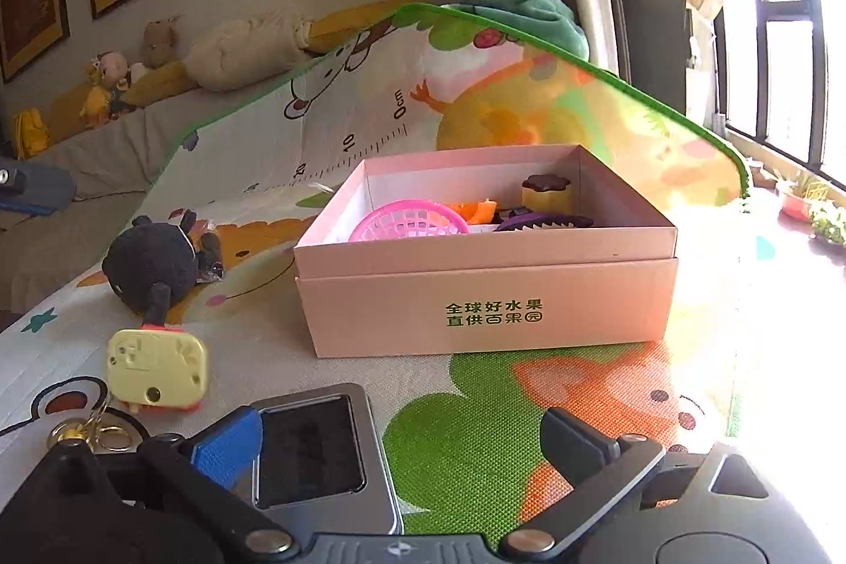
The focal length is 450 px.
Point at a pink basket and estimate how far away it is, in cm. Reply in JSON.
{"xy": [409, 221], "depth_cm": 28.9}
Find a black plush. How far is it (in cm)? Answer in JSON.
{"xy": [152, 266], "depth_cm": 30.3}
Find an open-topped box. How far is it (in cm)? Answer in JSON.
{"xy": [483, 308], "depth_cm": 22.1}
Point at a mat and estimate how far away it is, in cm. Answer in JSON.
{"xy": [454, 439], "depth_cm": 19.0}
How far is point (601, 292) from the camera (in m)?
0.21
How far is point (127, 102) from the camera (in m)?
1.29
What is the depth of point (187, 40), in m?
1.29
